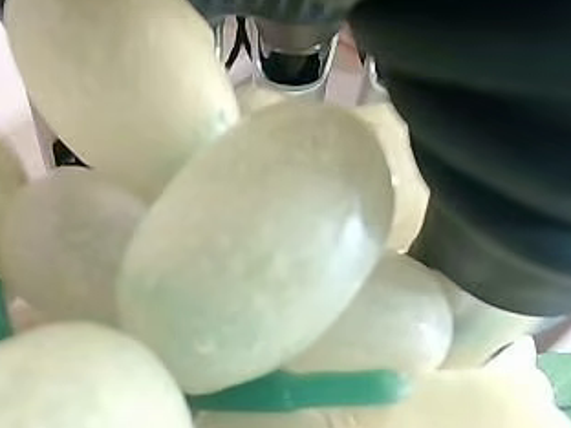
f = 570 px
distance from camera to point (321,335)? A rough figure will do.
0.08 m
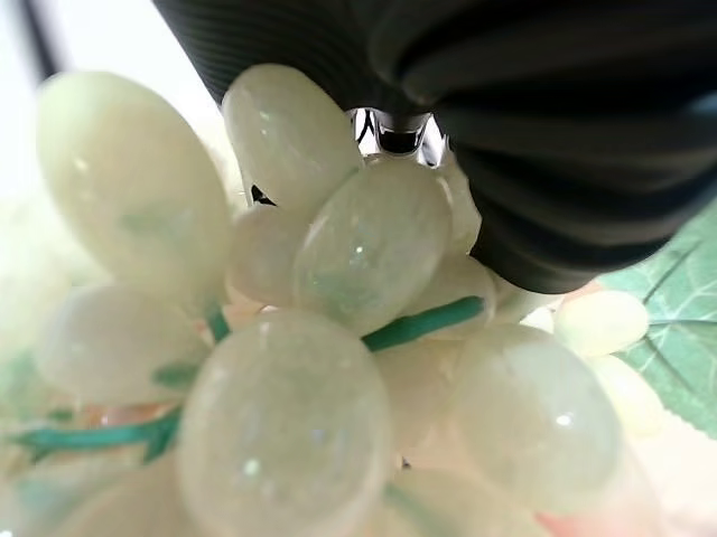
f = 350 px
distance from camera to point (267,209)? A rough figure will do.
0.09 m
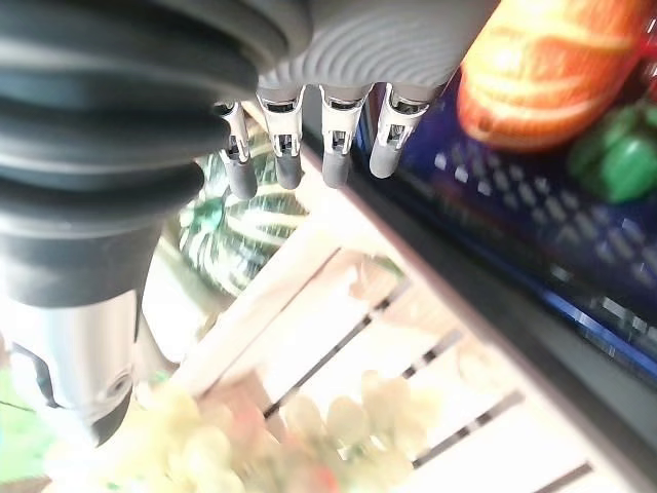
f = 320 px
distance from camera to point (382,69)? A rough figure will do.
0.08 m
